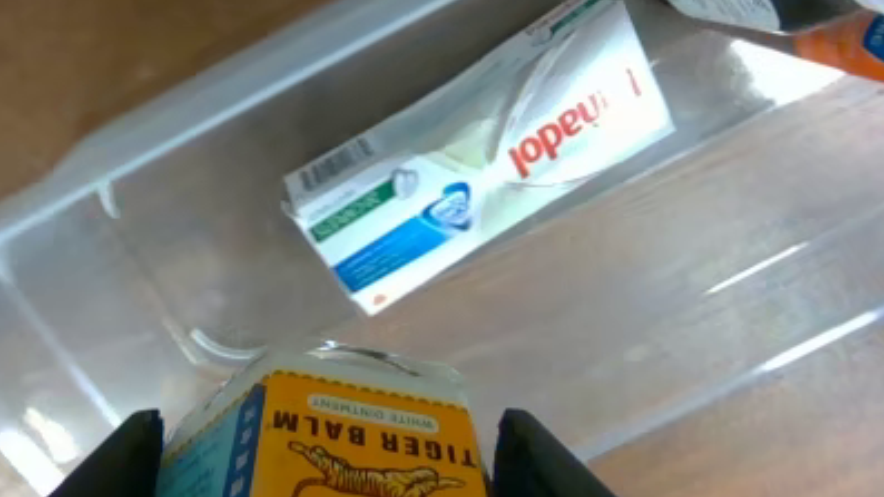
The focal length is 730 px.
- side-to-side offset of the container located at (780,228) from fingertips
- right by 7.1 inches
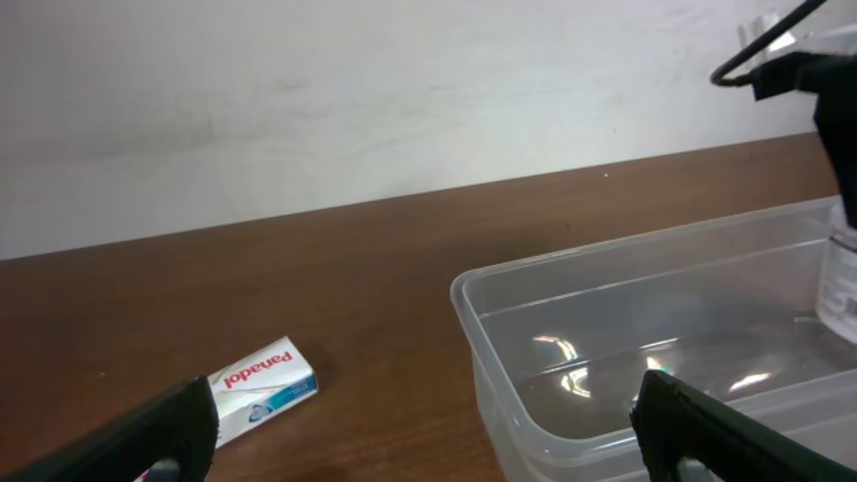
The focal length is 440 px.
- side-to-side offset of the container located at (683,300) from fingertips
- right by 7.3 inches
